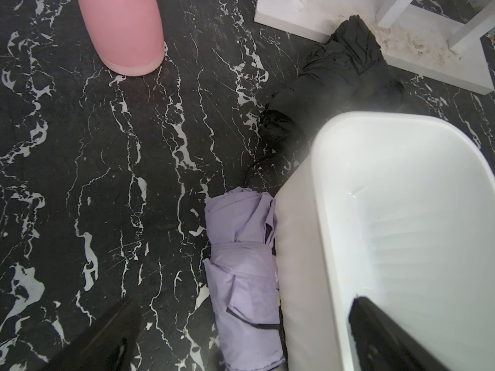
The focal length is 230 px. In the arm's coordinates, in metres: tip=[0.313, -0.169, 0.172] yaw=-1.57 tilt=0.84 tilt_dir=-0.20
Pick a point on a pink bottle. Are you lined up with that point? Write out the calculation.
Pink bottle: at (119, 8)
Going straight down, the gripper lands at: (220, 289)
Gap right in the image ≈ -0.110 m
Gap up in the image ≈ 0.238 m
Image right, in the arm's axes = (cos(yaw), sin(yaw)) = (cos(-1.57), sin(-1.57)) = (0.001, -1.000)
Image up, in the arm's axes = (-sin(yaw), cos(yaw)) = (1.000, 0.001)
Move = gap right × image right + gap up × image up = -0.110 × (0.001, -1.000) + 0.238 × (1.000, 0.001) = (0.238, 0.110) m
New position = tip + move = (0.313, -0.169) + (0.238, 0.110) = (0.551, -0.059) m
Length of the move = √(0.238² + 0.110²) = 0.262 m
Lined up (within 0.02 m)? 0.262 ≥ 0.02, so no
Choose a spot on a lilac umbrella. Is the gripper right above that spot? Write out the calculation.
Lilac umbrella: at (241, 266)
Going straight down, the gripper lands at: (220, 289)
Gap right in the image ≈ 0.017 m
Gap up in the image ≈ 0.017 m
Image right, in the arm's axes = (cos(yaw), sin(yaw)) = (cos(-1.57), sin(-1.57)) = (0.001, -1.000)
Image up, in the arm's axes = (-sin(yaw), cos(yaw)) = (1.000, 0.001)
Move = gap right × image right + gap up × image up = 0.017 × (0.001, -1.000) + 0.017 × (1.000, 0.001) = (0.017, -0.017) m
New position = tip + move = (0.313, -0.169) + (0.017, -0.017) = (0.330, -0.186) m
Length of the move = √(0.017² + (-0.017)²) = 0.024 m
Lined up (within 0.02 m)? 0.024 ≥ 0.02, so no
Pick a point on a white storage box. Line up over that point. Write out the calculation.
White storage box: at (396, 230)
Going straight down, the gripper lands at: (220, 289)
Gap right in the image ≈ 0.199 m
Gap up in the image ≈ 0.054 m
Image right, in the arm's axes = (cos(yaw), sin(yaw)) = (cos(-1.57), sin(-1.57)) = (0.001, -1.000)
Image up, in the arm's axes = (-sin(yaw), cos(yaw)) = (1.000, 0.001)
Move = gap right × image right + gap up × image up = 0.199 × (0.001, -1.000) + 0.054 × (1.000, 0.001) = (0.054, -0.199) m
New position = tip + move = (0.313, -0.169) + (0.054, -0.199) = (0.367, -0.368) m
Length of the move = √(0.054² + (-0.199)²) = 0.206 m
Lined up before the move (within 0.02 m)? 0.206 ≥ 0.02, so no
